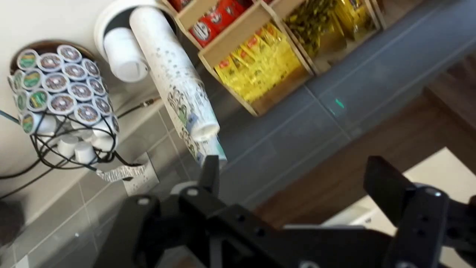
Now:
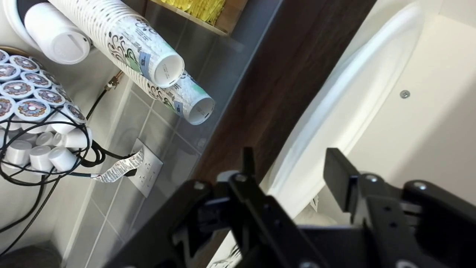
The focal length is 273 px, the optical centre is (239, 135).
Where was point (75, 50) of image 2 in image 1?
[135, 73]
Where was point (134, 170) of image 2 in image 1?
[132, 178]
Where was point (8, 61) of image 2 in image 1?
[80, 62]
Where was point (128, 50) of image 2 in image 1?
[183, 106]
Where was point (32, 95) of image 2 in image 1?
[90, 101]
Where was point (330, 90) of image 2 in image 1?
hidden
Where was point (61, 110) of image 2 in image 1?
[107, 120]
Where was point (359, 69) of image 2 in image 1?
hidden
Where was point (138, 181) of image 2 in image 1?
[130, 187]
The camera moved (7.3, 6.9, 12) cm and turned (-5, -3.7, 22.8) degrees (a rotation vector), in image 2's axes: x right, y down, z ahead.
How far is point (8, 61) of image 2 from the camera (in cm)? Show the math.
In image 1: (80, 62)
Lens distortion: small
Without the rotation = (80, 62) rotated by (5, 3.7, -22.8) degrees = (80, 103)
Shift in x = 80 - 8 = 72 px
Pixels from centre = 80 - 239 = -159 px
Depth = (focal length * move right - pixels from centre * move ahead) / shift = (273 * 7.3 - (-159) * 12) / 72 = (1992.9 - (-1908)) / 72 = 3900.9 / 72 = 54.2 cm
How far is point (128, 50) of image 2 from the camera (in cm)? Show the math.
In image 1: (183, 106)
Lens distortion: small
Without the rotation = (183, 106) rotated by (5, 3.7, -22.8) degrees = (189, 103)
Shift in x = 189 - 128 = 61 px
Pixels from centre = 189 - 239 = -50 px
Depth = (focal length * move right - pixels from centre * move ahead) / shift = (273 * 7.3 - (-50) * 12) / 61 = (1992.9 - (-600)) / 61 = 2592.9 / 61 = 42.5 cm
